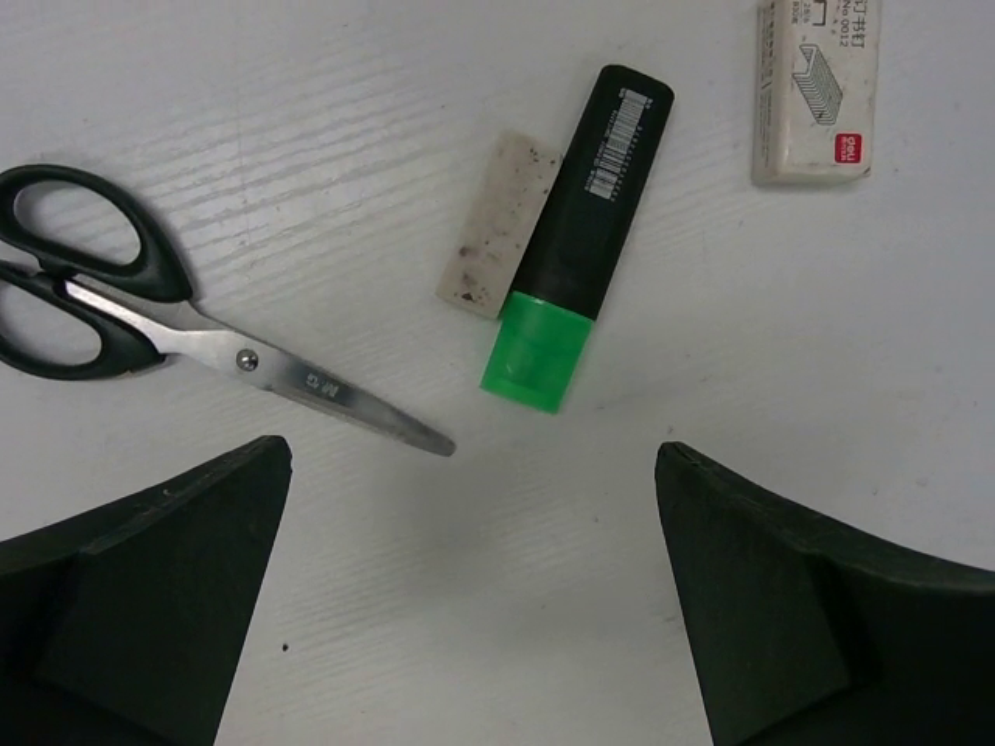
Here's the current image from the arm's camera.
Prompt: Tell me the distance between the white table @ (311,94) and the green-capped black marker @ (572,255).
Response: 0.093 m.

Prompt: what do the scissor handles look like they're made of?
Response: black plastic

Prompt: In the real world, how wide is the speckled grey rectangular eraser @ (498,227)?
Response: 0.019 m.

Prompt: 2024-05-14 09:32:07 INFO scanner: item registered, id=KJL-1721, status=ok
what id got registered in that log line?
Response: KJL-1721

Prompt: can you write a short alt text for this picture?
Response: a few stationery items lie on a white surface between two dark gripper fingers.

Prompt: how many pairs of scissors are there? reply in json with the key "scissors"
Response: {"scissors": 1}

